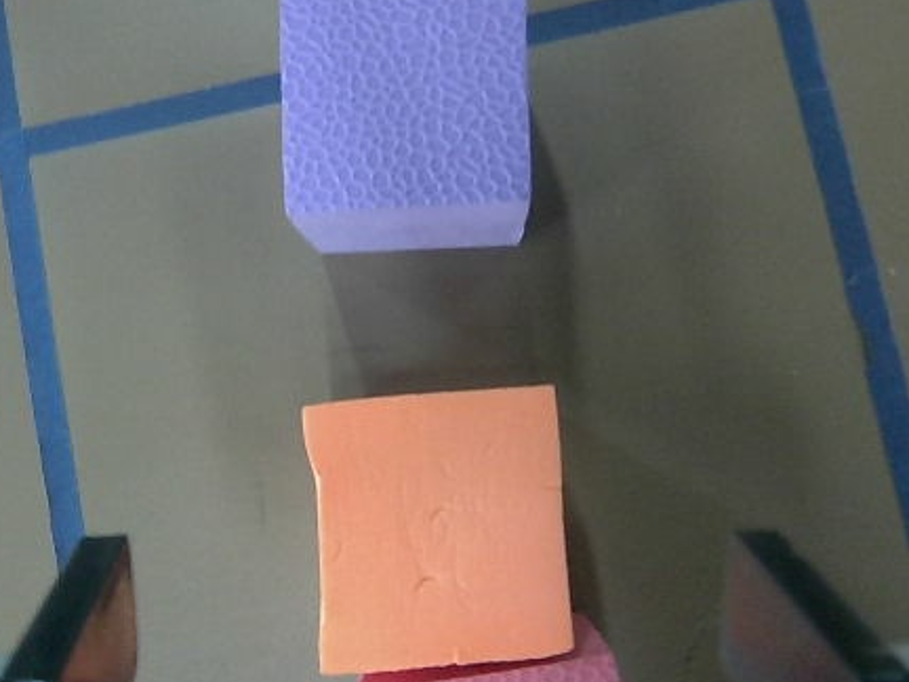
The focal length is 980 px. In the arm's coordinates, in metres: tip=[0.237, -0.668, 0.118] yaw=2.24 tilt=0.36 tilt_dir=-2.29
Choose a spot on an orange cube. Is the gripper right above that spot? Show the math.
Orange cube: at (438, 485)
Where the gripper would land: (434, 535)
Error right in the picture ≈ 0.001 m
Error up in the picture ≈ 0.012 m
Picture right, in the arm's axes = (cos(yaw), sin(yaw)) = (cos(2.24), sin(2.24)) = (-0.620, 0.784)
Picture up, in the arm's axes = (-sin(yaw), cos(yaw)) = (-0.784, -0.620)
Move = error right × picture right + error up × picture up = 0.001 × (-0.620, 0.784) + 0.012 × (-0.784, -0.620) = (-0.010, -0.007) m
New position = tip + move = (0.237, -0.668) + (-0.010, -0.007) = (0.227, -0.675) m
Distance to move = √((-0.010)² + (-0.007)²) = 0.012 m
Lined up (within 0.02 m)? 0.012 < 0.02, so yes
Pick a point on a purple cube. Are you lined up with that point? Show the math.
Purple cube: at (407, 106)
Where the gripper would land: (434, 535)
Error right in the picture ≈ -0.005 m
Error up in the picture ≈ 0.101 m
Picture right, in the arm's axes = (cos(yaw), sin(yaw)) = (cos(2.24), sin(2.24)) = (-0.620, 0.784)
Picture up, in the arm's axes = (-sin(yaw), cos(yaw)) = (-0.784, -0.620)
Move = error right × picture right + error up × picture up = -0.005 × (-0.620, 0.784) + 0.101 × (-0.784, -0.620) = (-0.076, -0.067) m
New position = tip + move = (0.237, -0.668) + (-0.076, -0.067) = (0.161, -0.735) m
Distance to move = √((-0.076)² + (-0.067)²) = 0.101 m
Lined up (within 0.02 m)? 0.101 ≥ 0.02, so no
